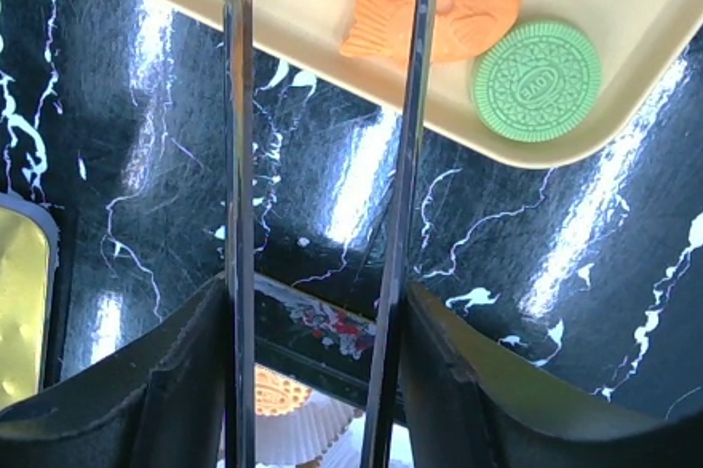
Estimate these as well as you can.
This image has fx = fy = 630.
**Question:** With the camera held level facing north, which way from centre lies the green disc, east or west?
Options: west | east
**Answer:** east

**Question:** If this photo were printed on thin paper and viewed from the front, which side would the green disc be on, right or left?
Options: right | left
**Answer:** right

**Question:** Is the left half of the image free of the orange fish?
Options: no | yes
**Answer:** yes

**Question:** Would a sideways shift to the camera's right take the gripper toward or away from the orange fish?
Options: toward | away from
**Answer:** toward

